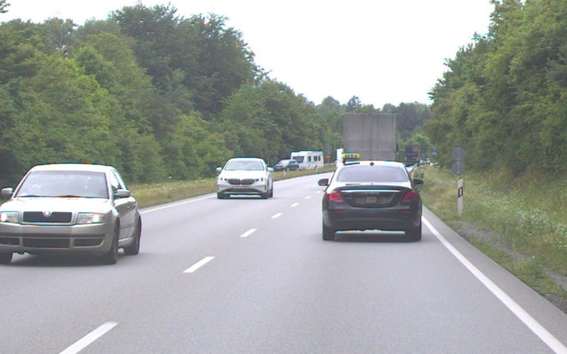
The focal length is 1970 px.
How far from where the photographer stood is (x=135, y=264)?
91.8 feet

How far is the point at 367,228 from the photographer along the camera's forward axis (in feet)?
114

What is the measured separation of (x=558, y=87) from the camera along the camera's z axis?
71968mm

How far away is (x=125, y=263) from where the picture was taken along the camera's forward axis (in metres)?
27.9

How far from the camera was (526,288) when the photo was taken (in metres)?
22.8

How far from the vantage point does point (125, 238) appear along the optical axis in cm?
2885

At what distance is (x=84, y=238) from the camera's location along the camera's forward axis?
2876 cm
